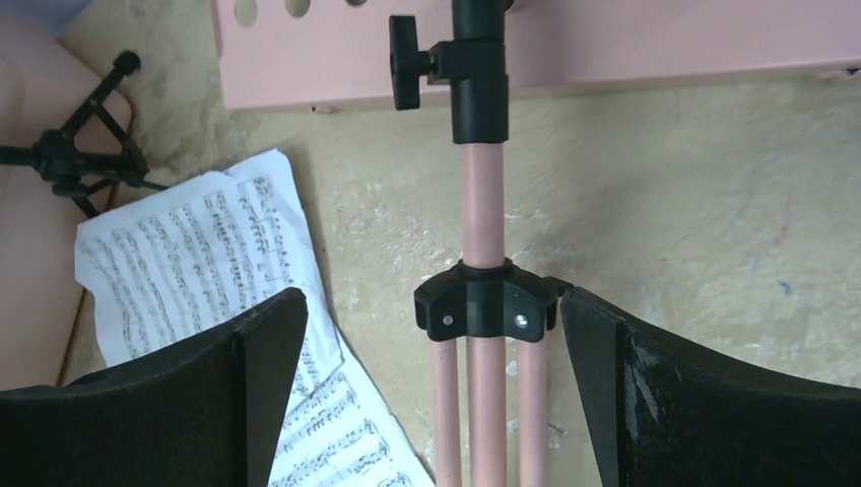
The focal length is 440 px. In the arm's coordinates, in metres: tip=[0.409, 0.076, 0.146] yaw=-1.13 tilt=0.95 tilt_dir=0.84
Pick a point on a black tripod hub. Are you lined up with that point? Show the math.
Black tripod hub: pixel (55, 157)
Where the gripper would land if lowered vertically: (486, 281)
Error right in the picture ~ -0.345 m
Error up in the picture ~ 0.078 m
Picture right, in the arm's axes = (cos(yaw), sin(yaw)) = (cos(-1.13), sin(-1.13)) = (0.427, -0.904)
Picture up, in the arm's axes = (-sin(yaw), cos(yaw)) = (0.904, 0.427)
Move = error right * picture right + error up * picture up = -0.345 * (0.427, -0.904) + 0.078 * (0.904, 0.427) = (-0.077, 0.345) m
Goal = tip + move = (0.409, 0.076) + (-0.077, 0.345) = (0.332, 0.421) m
Length of the move = sqrt((-0.077)**2 + 0.345**2) = 0.353 m
Lined up (within 0.02 m)? 0.353 >= 0.02, so no
